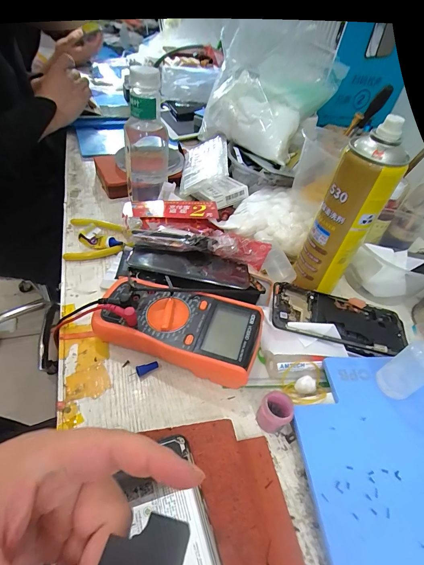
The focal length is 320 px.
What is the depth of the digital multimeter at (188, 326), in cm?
35.2
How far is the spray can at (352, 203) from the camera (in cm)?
37.1
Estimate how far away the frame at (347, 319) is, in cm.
39.3
